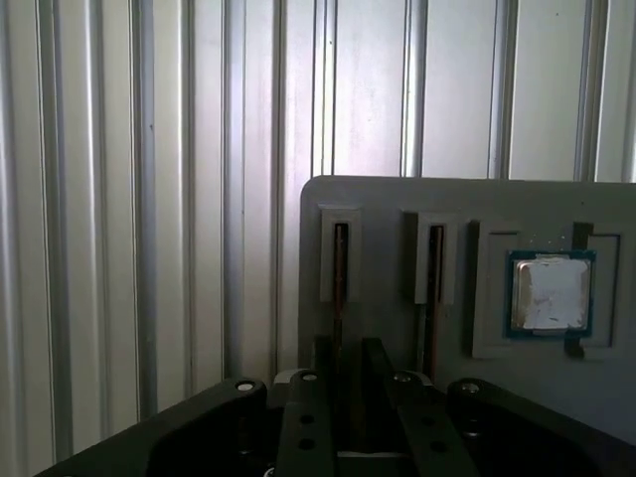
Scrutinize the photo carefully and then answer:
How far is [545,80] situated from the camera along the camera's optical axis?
17.1cm

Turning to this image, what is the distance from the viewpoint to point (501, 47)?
0.171 m

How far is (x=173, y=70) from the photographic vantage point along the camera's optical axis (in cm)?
17.1

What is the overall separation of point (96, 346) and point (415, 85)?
18.7 cm

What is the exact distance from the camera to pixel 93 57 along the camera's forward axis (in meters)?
0.170

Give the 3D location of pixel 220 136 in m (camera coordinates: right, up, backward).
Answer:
(-0.044, 0.047, -0.173)

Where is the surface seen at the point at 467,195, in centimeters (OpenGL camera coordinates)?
(6.3, 2.0, -16.6)

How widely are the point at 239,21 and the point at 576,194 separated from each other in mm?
164

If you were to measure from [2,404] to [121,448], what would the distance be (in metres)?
0.154

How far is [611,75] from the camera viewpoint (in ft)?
0.563

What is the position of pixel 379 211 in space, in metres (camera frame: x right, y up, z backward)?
(0.025, 0.013, -0.166)

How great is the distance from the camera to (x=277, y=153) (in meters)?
0.174

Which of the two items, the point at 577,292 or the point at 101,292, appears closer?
the point at 577,292

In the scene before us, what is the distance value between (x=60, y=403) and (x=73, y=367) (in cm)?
1.9

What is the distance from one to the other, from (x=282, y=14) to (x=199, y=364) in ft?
0.530

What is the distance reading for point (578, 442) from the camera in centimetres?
8.2

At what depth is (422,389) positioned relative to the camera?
0.364ft

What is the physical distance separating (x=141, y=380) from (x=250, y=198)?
10.0 centimetres

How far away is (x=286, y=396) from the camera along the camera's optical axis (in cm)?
11.7

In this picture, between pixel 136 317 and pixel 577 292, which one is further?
pixel 136 317
